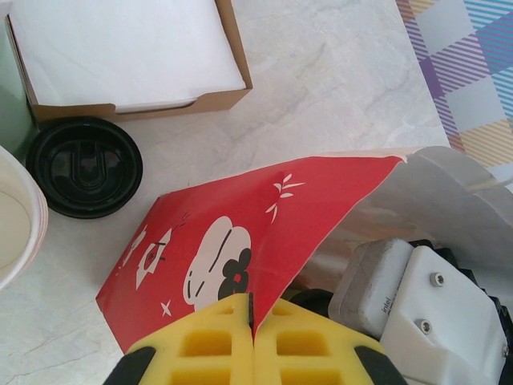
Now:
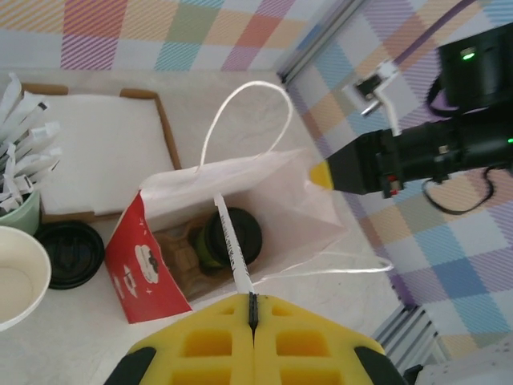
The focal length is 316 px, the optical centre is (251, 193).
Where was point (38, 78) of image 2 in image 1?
out of view
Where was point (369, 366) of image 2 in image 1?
on the gripper
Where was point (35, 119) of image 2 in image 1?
out of view
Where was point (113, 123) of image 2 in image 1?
out of view
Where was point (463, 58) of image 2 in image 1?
moved
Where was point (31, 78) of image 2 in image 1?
out of view
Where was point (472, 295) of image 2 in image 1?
out of view
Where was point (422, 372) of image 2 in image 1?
out of view
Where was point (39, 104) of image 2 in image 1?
out of view
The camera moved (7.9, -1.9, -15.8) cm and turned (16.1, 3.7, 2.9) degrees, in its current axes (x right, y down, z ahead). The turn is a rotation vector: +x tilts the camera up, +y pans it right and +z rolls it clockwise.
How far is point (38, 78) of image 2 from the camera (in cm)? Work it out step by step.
In image 1: out of view, so can't triangulate
Depth ≈ 52.0 cm
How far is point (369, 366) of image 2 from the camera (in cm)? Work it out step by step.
In image 1: it moves with the camera, so can't triangulate
Depth ≈ 5.8 cm
